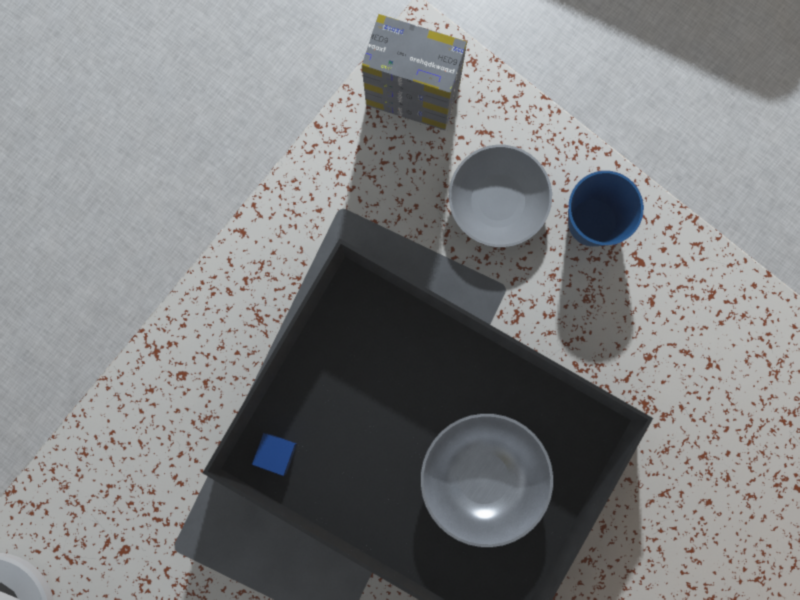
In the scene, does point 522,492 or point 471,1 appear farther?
point 471,1

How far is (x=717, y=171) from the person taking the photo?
2.348 meters

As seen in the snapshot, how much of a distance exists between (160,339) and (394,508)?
0.343m

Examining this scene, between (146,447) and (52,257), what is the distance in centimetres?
76.2

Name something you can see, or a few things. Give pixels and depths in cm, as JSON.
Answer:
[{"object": "cup", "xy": [604, 209], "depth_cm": 169.1}]

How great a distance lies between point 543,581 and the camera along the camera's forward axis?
64.30 inches

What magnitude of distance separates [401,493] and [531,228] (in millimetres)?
348

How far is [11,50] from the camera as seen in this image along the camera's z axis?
7.773 ft

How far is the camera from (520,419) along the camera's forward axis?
1.669 metres

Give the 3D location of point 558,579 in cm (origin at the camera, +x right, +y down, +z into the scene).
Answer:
(17.3, 30.5, 153.9)

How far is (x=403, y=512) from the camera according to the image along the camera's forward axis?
1.659 m

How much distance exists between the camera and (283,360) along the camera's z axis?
166.6cm

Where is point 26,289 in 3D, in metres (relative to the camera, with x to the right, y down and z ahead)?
(-0.617, -0.017, 2.332)

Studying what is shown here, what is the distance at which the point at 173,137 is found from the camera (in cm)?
235.5

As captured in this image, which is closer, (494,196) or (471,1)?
(494,196)

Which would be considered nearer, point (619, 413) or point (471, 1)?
point (619, 413)

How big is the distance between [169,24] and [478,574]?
3.834ft

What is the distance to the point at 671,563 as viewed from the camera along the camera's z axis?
5.434 ft
